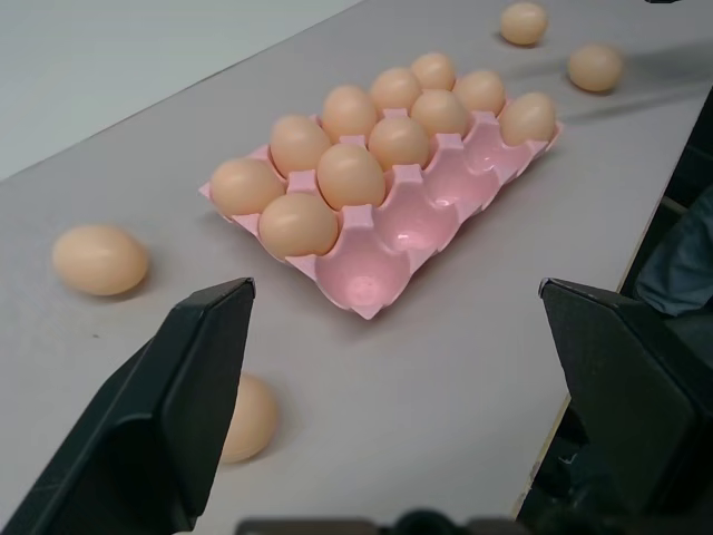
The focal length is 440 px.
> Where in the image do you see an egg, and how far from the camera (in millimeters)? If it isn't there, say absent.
column 251, row 418, 176 mm
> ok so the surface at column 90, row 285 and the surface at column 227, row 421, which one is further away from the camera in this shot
surface at column 90, row 285
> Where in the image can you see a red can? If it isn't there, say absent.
absent
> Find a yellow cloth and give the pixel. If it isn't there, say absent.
absent
